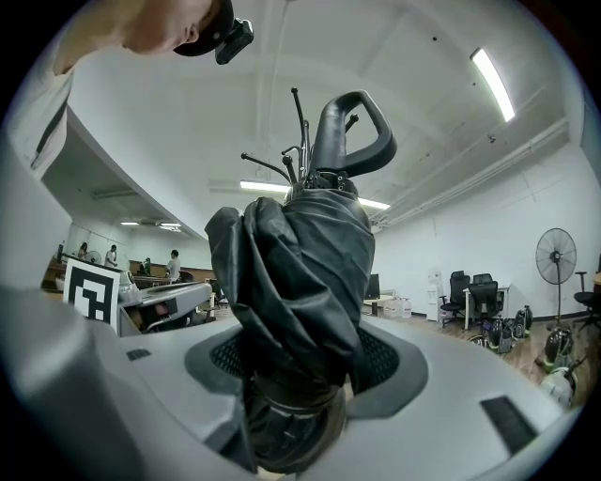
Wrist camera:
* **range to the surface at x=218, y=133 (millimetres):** 2119
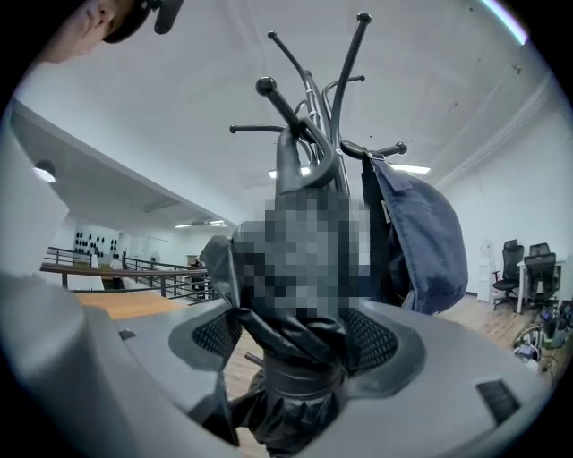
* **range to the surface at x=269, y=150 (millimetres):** 2863
